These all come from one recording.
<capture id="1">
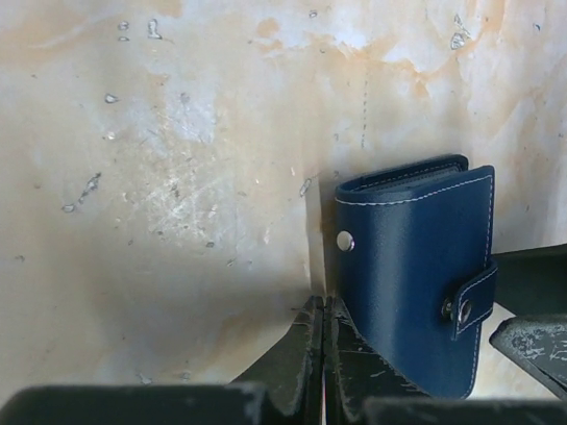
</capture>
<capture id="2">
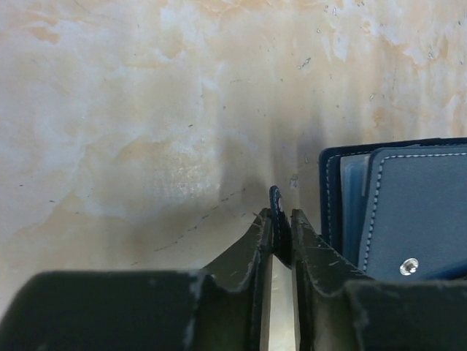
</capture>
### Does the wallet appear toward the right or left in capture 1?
right

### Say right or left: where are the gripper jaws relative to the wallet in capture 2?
left

